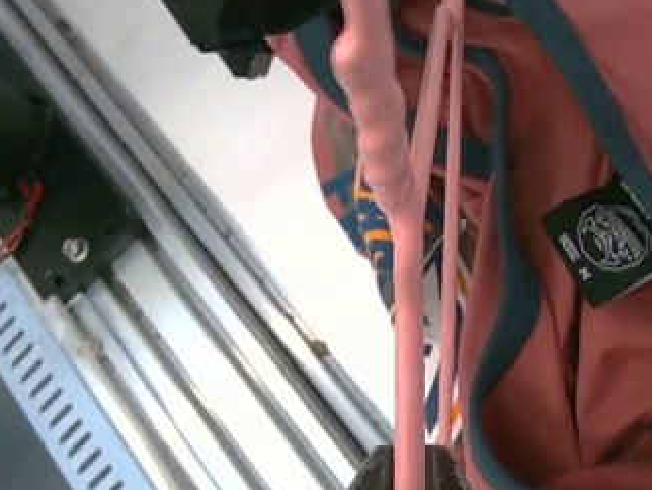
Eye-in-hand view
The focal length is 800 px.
**Question:** How far is the black size label @ (606, 237) from where the picture was taken? (Unit: m) No need to be exact.
**Answer:** Its depth is about 0.27 m.

**Question:** i wonder if the black size label @ (606, 237) is wider than 0.06 m
**Answer:** no

